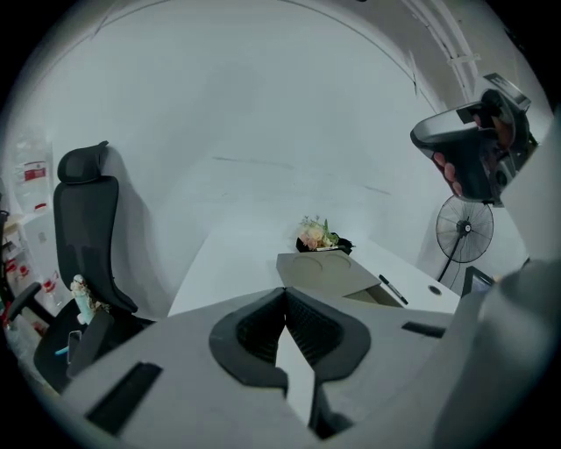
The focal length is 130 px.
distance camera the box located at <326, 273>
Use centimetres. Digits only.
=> 32.3
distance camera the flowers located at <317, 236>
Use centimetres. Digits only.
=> 48.4
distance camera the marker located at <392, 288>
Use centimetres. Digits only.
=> 32.4
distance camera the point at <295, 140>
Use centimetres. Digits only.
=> 48.6
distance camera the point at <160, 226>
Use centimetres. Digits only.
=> 44.5
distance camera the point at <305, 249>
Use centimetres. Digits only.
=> 50.2
